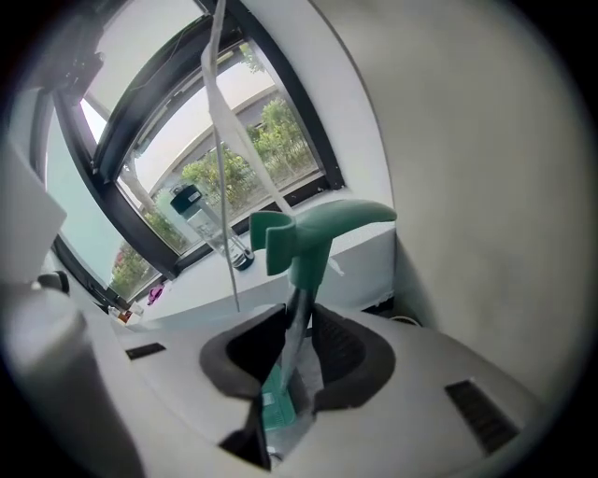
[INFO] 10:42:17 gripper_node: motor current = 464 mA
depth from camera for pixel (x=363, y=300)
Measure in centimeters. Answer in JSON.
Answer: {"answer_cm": 33.9}
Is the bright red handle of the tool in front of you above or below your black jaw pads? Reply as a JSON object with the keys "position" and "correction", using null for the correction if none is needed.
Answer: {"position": "above", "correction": "The handle is green, not red."}
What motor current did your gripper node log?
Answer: 464 mA
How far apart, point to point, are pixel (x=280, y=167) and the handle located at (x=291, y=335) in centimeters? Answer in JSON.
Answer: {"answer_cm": 57.1}
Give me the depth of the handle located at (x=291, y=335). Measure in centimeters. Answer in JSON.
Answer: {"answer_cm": 9.9}
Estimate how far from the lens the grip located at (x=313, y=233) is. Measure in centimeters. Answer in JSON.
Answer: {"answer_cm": 7.9}
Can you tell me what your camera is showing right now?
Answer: A gripper with black jaw pads is around a green-handled tool, with a plain wall to the right and a dark-framed window behind looking out on greenery.
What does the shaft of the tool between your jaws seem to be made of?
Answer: Shiny metal
